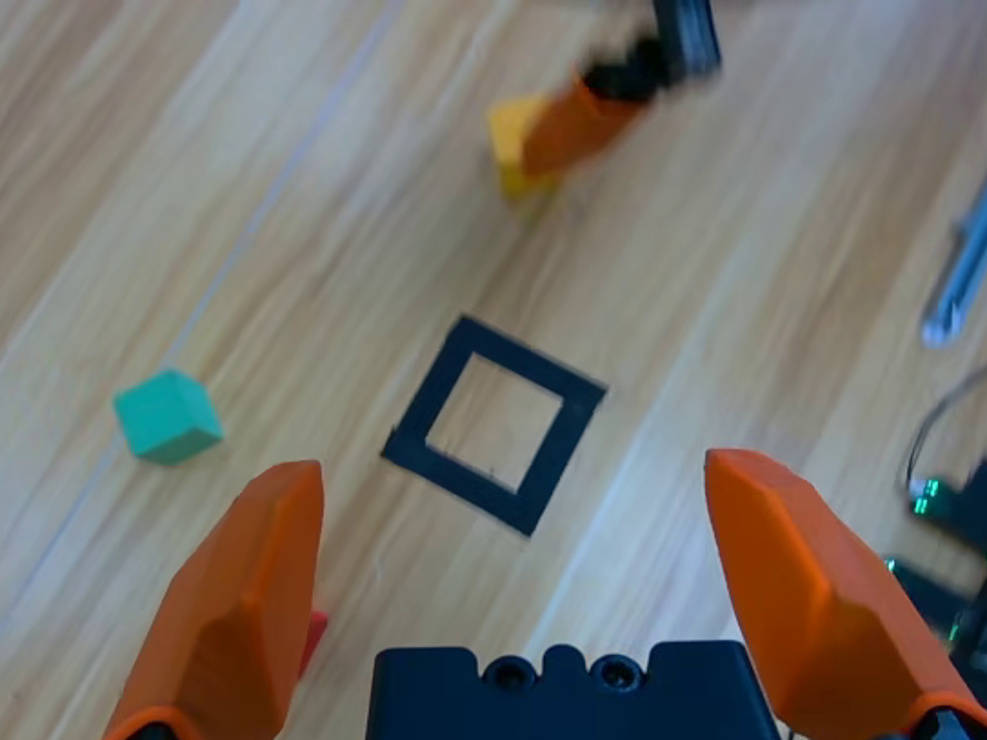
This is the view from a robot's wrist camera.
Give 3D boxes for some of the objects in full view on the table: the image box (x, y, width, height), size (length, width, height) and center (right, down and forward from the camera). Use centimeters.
green cube: [115, 371, 109, 94]; [4.8, 4.4, 4.0]; [-18.9, 3.2, 42.1] cm

